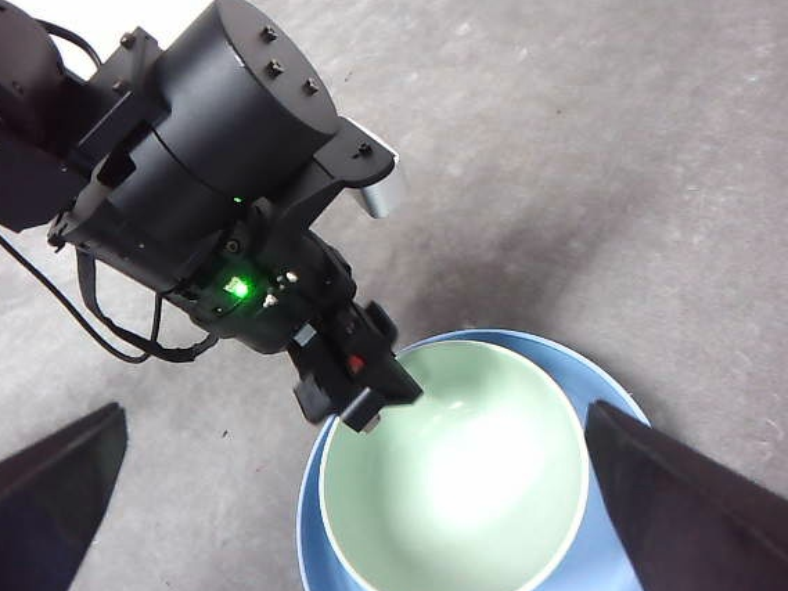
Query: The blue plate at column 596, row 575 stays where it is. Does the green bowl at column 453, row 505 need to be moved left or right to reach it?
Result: right
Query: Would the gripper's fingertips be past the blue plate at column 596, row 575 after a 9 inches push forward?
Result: yes
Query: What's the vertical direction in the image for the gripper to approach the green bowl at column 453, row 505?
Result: down
